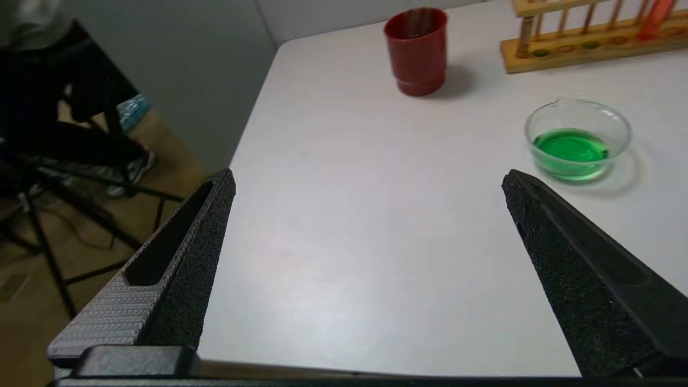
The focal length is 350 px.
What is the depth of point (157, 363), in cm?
6.1
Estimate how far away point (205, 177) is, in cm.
173.7
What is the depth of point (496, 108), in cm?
43.7
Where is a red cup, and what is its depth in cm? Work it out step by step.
Location: (416, 28)
Edges: (389, 52), (446, 52)
Size in the image = 446 − 389 = 57 px
True size ≈ 7.3 cm
Distance = focal length × true size / size in the image = 350 × 7.3 / 57 = 44.8 cm
